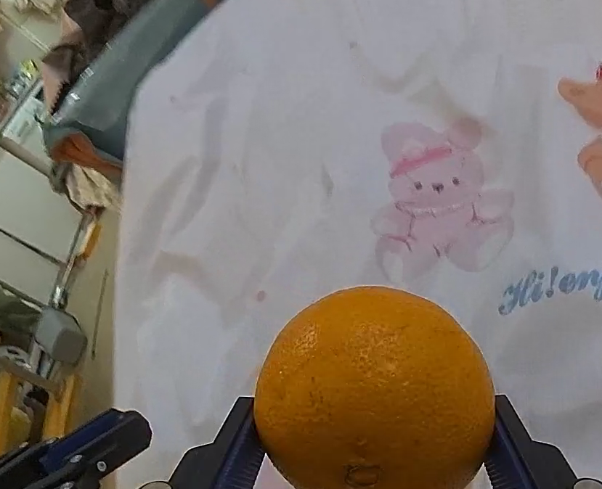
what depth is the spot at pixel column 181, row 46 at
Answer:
About 62.0 cm
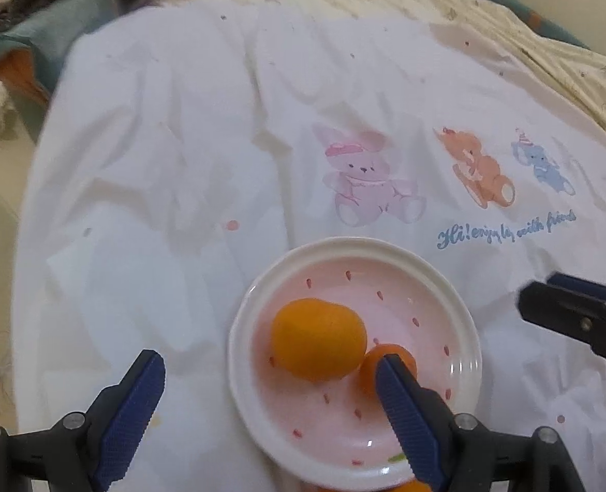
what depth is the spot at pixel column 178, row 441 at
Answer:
About 16.6 cm
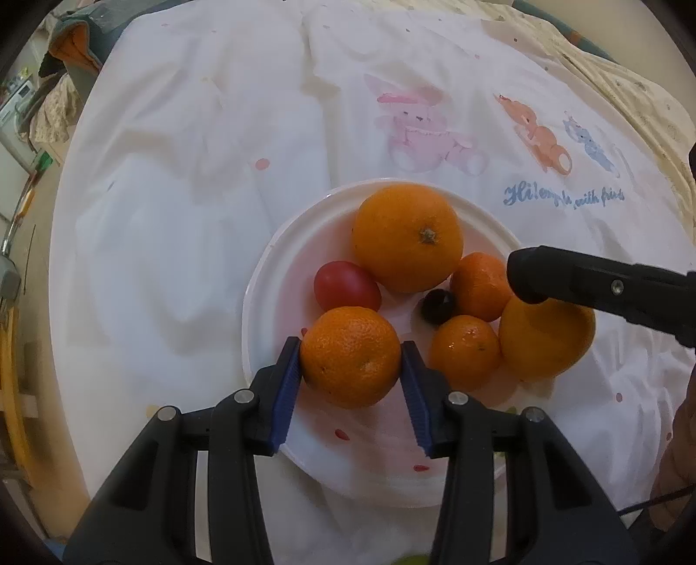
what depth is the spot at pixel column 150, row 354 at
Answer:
About 11.2 cm
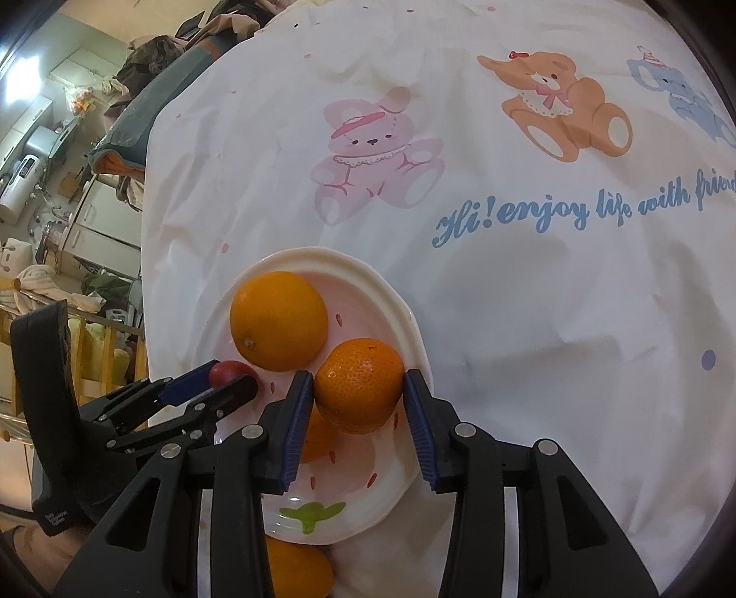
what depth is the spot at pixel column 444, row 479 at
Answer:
About 6.5 cm
